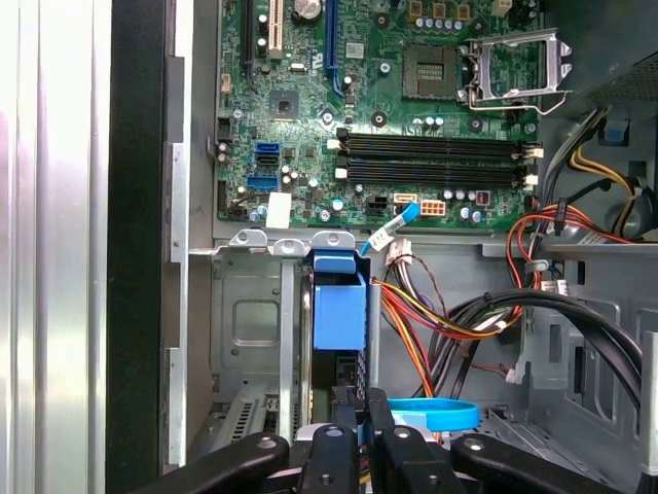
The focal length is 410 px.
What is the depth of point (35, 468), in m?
0.32
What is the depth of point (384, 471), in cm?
11.0
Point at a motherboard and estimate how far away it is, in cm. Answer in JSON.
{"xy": [348, 115], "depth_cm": 30.6}
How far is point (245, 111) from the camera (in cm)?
30.1
